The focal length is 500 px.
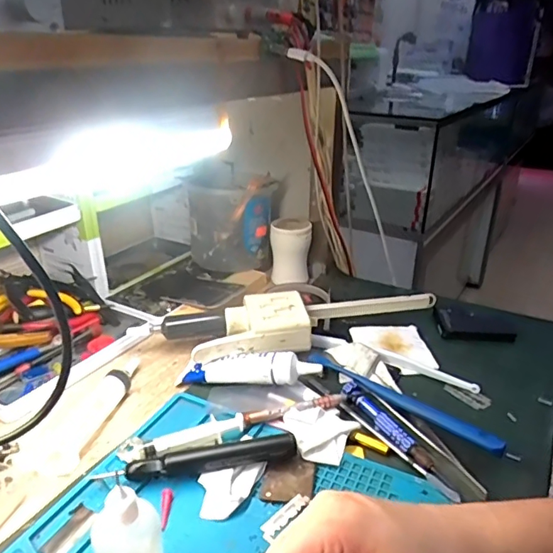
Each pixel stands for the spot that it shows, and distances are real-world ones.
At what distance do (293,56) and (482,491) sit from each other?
0.386 metres

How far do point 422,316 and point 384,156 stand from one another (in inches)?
34.66

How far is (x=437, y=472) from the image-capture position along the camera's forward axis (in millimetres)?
375

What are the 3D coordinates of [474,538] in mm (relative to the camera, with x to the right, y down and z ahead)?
(103, 137, 259)

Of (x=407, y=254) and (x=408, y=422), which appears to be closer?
(x=408, y=422)

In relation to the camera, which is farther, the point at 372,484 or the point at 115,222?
the point at 115,222

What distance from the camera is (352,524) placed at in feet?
0.821

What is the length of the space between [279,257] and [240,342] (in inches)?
8.23

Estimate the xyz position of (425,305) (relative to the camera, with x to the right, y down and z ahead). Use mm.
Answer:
(174, 34, 579)

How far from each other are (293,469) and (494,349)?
27.9 cm

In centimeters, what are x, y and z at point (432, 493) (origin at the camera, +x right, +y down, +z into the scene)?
(11.3, 15.7, 35.9)

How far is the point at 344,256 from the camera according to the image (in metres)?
0.688

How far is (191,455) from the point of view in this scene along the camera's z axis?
36.3 cm

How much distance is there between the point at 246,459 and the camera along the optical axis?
37.3 cm

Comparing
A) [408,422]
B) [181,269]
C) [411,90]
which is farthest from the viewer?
[411,90]

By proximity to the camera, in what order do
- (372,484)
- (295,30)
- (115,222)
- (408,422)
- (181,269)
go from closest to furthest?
(372,484)
(408,422)
(295,30)
(181,269)
(115,222)

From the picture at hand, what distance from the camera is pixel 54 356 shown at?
514 mm

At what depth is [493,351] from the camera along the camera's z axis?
1.738 ft

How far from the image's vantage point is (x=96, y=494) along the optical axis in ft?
1.166

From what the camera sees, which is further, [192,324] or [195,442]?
[192,324]

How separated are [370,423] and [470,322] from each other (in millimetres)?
219

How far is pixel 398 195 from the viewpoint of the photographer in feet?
4.320

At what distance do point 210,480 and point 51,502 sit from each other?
11.2 centimetres
